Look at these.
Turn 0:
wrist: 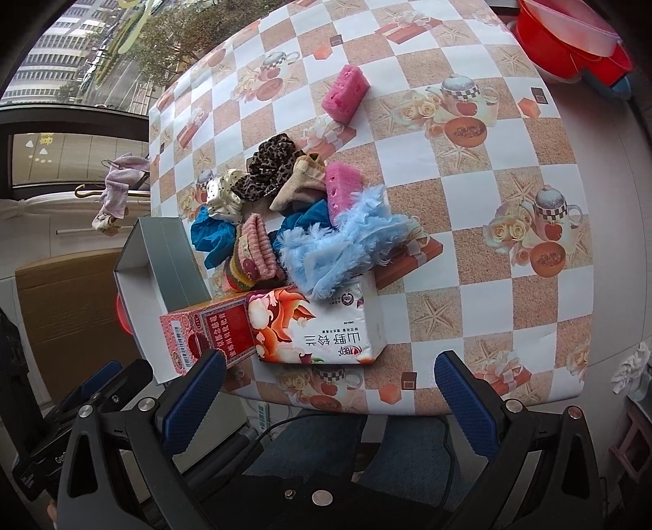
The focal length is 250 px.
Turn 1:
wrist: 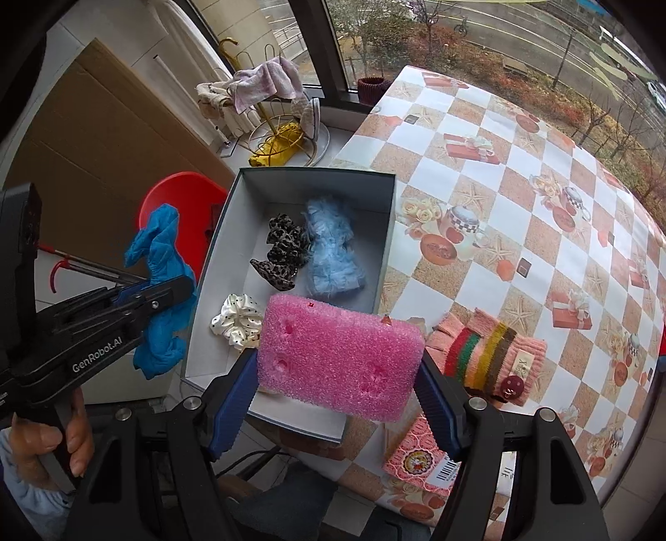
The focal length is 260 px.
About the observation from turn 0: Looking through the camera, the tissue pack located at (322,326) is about 26.3 centimetres away.
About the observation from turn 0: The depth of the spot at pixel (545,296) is 21.4 centimetres.
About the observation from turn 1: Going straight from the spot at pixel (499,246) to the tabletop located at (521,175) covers 14.8 centimetres.
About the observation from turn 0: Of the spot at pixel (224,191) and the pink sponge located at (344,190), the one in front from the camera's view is the pink sponge located at (344,190).
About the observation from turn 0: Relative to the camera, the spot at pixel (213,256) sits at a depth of 33.6 centimetres.
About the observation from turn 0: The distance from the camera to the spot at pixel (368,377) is 31.6 centimetres.
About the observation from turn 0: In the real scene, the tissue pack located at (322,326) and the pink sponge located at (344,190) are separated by 14.7 centimetres, point to point.
